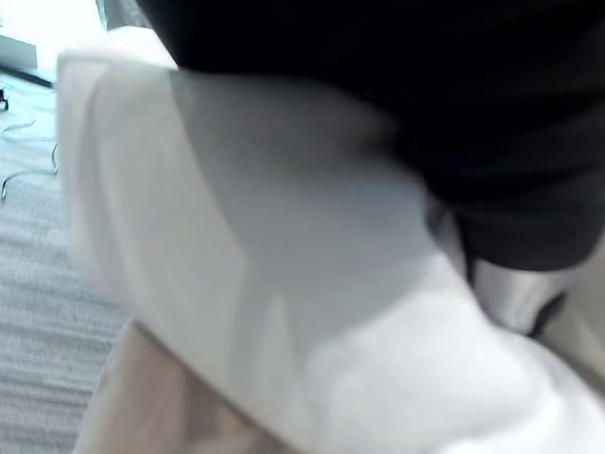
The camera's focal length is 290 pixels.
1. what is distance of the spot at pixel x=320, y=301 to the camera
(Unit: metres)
0.078 metres
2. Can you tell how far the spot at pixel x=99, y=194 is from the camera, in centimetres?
8.5 centimetres
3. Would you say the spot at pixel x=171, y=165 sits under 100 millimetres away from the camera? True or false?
True
